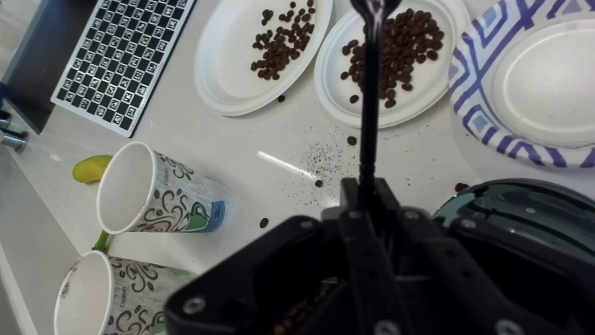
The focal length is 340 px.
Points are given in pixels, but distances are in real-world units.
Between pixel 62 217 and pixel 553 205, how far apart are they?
2.259 feet

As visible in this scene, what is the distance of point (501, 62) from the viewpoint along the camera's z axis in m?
0.269

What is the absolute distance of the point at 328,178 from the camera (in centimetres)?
33.0

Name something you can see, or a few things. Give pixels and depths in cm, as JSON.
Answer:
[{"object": "black ladle", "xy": [371, 102], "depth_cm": 14.3}]

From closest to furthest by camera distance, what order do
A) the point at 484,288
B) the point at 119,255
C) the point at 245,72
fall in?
1. the point at 484,288
2. the point at 245,72
3. the point at 119,255

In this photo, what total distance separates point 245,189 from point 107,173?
0.451 ft

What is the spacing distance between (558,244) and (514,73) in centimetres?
13.1

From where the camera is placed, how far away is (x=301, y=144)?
0.359m

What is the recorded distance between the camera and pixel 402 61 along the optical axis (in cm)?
31.7

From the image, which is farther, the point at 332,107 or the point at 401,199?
the point at 332,107

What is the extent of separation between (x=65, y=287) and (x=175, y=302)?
31.4 cm

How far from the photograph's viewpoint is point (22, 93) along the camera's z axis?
0.914m

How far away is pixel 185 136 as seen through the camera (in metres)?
0.468

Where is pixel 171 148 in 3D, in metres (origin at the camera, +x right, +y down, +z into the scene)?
(-0.180, -0.028, 0.477)

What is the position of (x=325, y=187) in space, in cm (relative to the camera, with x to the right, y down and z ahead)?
(2.5, 1.8, 32.9)

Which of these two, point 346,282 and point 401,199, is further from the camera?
point 401,199

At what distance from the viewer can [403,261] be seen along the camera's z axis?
120 mm

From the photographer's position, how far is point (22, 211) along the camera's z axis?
1.901 ft
